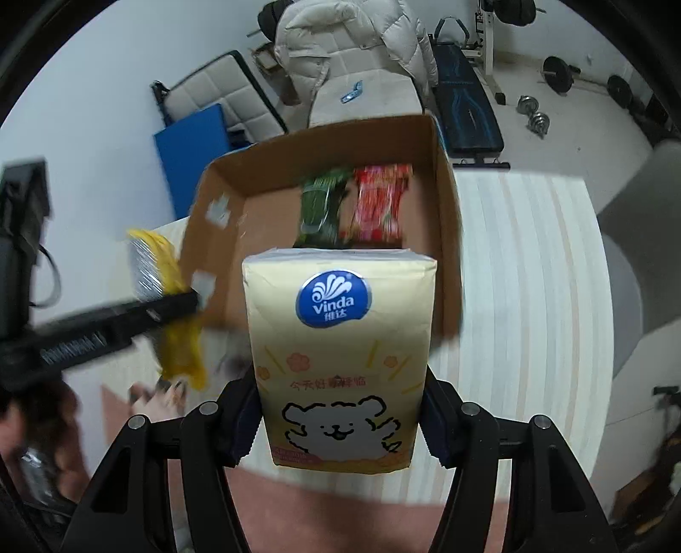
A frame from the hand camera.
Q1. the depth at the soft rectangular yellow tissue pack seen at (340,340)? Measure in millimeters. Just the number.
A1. 81

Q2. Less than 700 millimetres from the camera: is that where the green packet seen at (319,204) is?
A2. Yes

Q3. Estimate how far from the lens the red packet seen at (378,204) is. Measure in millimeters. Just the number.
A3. 321

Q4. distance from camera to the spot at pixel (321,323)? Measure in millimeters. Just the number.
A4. 80

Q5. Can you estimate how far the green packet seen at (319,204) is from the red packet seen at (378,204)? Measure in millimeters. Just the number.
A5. 78

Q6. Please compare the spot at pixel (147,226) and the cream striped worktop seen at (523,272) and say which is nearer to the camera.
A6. cream striped worktop seen at (523,272)

